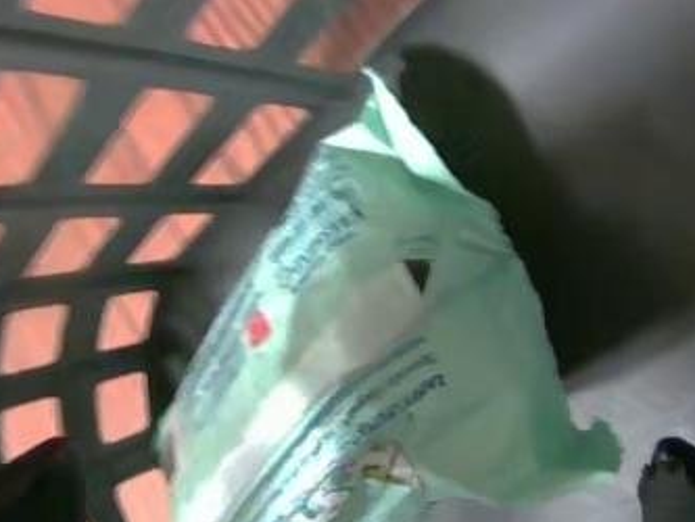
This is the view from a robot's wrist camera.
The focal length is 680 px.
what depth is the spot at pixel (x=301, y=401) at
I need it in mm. I'd estimate 110 mm.
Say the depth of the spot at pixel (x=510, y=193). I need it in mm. I'd say 126 mm.
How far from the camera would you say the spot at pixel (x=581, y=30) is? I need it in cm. It's 11.0 cm away.
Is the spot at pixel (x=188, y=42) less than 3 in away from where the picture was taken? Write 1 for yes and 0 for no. 0
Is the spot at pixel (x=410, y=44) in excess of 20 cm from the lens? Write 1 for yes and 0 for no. 0
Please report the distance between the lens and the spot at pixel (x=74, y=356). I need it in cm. Approximately 16.3 cm.
